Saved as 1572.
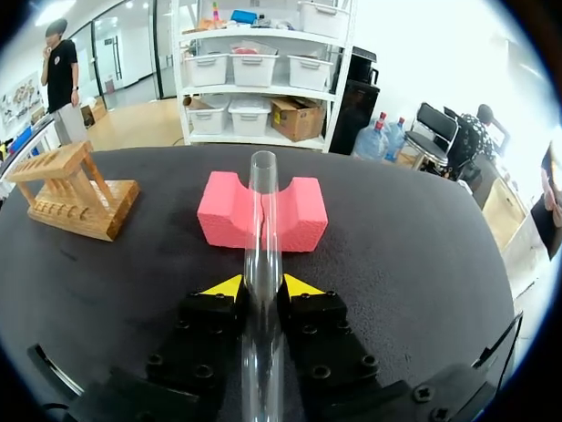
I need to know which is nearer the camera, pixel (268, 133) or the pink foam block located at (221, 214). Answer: pink foam block located at (221, 214)
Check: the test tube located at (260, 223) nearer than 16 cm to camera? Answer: yes
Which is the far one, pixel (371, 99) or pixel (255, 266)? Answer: pixel (371, 99)
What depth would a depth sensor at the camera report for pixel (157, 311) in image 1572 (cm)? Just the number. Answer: 9.9
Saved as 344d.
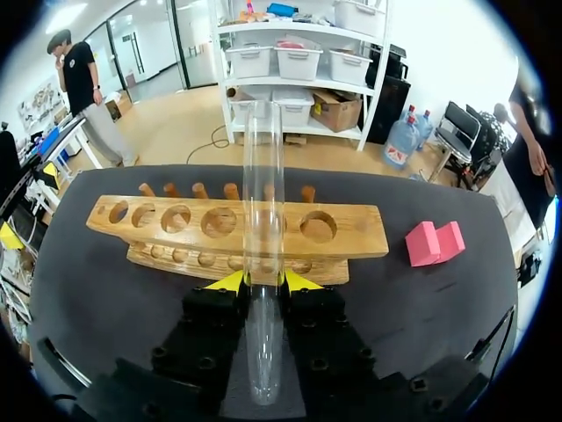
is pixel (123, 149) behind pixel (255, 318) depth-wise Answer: yes
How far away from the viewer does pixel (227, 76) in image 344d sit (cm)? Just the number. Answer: 111.2
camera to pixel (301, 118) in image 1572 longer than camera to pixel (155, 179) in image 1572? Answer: yes
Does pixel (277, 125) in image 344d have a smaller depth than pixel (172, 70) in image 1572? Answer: yes
